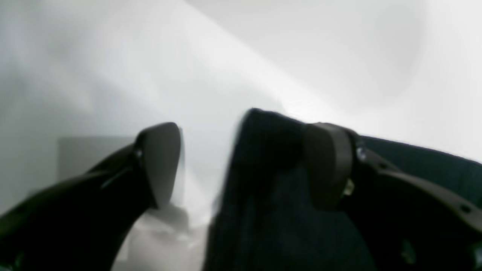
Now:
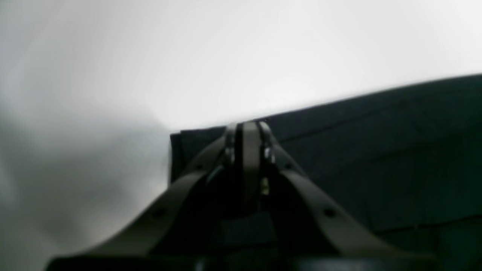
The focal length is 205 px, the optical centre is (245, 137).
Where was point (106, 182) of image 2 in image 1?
out of view
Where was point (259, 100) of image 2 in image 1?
out of view
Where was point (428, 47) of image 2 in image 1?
out of view
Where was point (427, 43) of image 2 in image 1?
out of view
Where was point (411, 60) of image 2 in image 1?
out of view
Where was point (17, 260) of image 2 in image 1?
out of view
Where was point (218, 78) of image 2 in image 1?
out of view
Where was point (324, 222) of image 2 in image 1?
on the gripper
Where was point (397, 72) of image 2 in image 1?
out of view
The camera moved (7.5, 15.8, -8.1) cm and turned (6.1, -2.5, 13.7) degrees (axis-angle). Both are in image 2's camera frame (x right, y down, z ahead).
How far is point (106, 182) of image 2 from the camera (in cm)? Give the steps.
Same point in image 1: out of view, so can't triangulate
Estimated depth ≈ 19.0 cm
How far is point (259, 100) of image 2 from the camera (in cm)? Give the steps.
Same point in image 1: out of view, so can't triangulate
Estimated depth ≈ 20.3 cm
